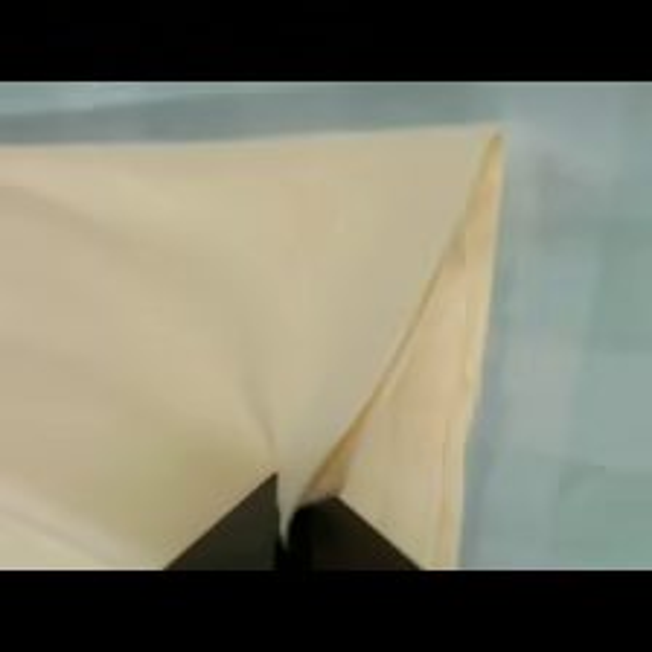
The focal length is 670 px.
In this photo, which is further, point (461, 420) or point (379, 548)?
point (461, 420)

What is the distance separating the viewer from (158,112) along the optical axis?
0.25 m

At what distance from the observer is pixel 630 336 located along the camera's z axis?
0.20m

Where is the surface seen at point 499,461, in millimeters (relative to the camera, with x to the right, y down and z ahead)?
(76, 35, 235)

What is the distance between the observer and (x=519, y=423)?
22.6cm

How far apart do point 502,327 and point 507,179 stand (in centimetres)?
4.7

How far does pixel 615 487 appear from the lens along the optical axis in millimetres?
220

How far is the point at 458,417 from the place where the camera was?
23.6 cm

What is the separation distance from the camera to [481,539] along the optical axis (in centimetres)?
25.2

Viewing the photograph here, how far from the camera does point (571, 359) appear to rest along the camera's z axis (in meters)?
0.21

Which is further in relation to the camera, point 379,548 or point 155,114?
point 155,114

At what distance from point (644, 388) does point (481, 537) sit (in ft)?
0.27

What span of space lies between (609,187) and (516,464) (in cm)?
9.7

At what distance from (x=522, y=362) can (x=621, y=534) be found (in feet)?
0.23

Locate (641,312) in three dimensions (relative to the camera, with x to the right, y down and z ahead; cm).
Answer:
(10.4, -1.4, 19.5)

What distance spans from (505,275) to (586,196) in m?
0.03

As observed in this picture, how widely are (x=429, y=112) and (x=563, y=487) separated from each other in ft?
0.43

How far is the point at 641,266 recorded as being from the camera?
7.46 inches

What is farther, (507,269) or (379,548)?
(507,269)

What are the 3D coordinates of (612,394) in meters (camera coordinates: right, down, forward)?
(0.102, 0.010, 0.208)

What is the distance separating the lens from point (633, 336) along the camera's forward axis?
198mm
